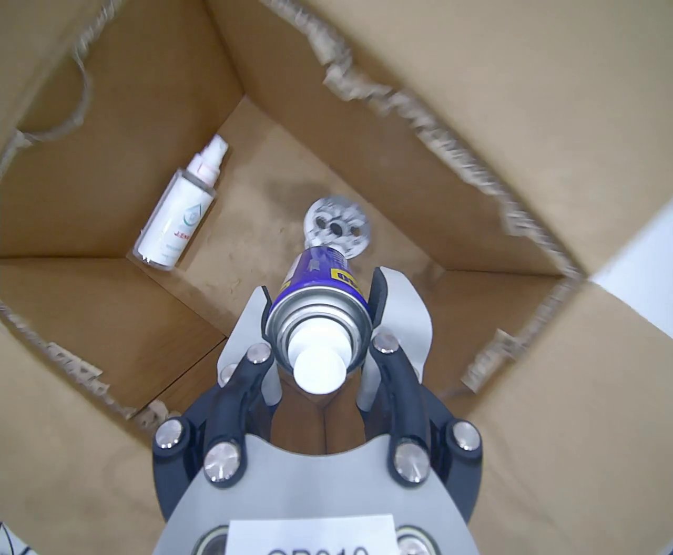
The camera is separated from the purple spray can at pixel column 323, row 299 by 9.3 cm.
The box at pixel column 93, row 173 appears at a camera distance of 18.1 cm.
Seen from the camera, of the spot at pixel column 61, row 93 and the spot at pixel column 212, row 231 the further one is the spot at pixel column 212, row 231.
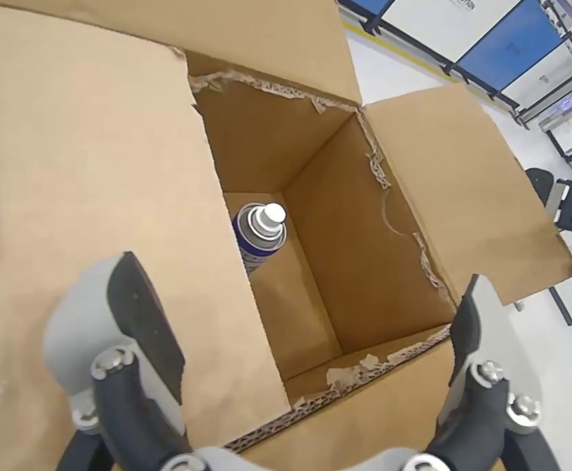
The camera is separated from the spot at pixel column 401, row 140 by 32.6 cm.
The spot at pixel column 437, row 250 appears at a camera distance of 28.4 cm.
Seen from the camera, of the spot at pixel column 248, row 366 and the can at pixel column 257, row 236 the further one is the can at pixel column 257, row 236.
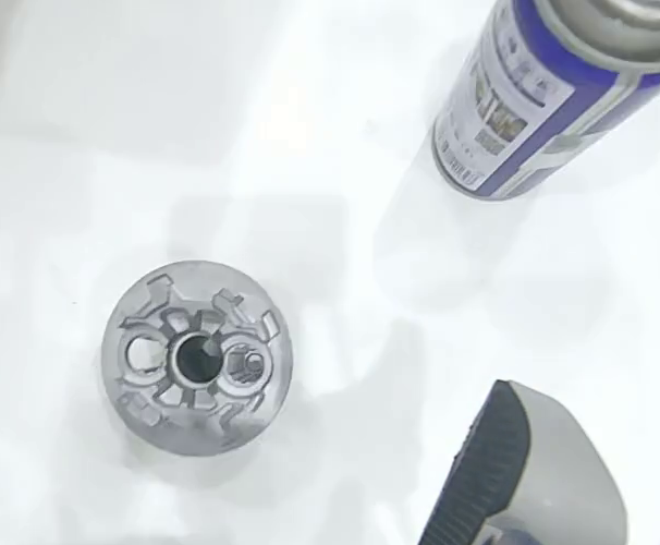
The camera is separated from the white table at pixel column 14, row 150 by 21.2 cm.
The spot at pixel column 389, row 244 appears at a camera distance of 21.1 cm.
